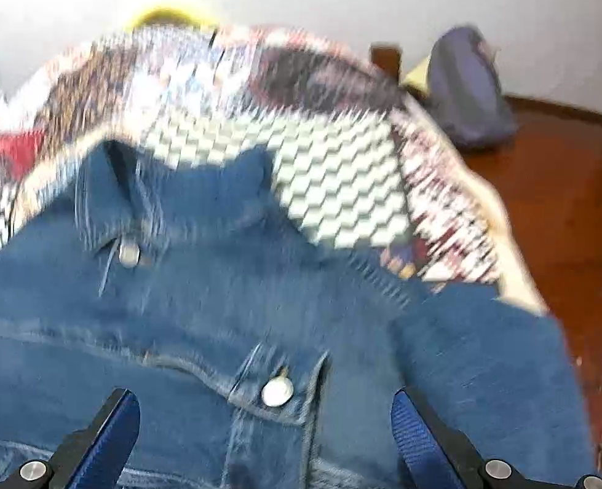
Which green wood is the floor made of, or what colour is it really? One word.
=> Brown
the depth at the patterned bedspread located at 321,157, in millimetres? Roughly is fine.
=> 385 millimeters
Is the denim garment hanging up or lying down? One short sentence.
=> The denim garment is lying down on the patterned fabric.
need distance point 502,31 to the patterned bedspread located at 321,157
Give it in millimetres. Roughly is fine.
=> 1444 millimeters
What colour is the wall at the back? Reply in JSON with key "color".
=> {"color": "grey"}
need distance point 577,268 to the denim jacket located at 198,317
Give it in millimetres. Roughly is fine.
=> 1163 millimeters
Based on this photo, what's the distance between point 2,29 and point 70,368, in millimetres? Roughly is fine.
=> 1702 millimeters
